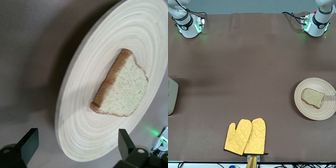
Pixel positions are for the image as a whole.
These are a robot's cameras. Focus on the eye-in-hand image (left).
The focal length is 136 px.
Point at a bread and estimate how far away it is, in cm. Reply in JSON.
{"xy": [124, 87], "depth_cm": 25.8}
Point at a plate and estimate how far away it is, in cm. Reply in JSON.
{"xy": [142, 35], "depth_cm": 24.4}
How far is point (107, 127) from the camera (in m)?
0.297
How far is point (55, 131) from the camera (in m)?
0.223
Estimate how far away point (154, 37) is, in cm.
27.0
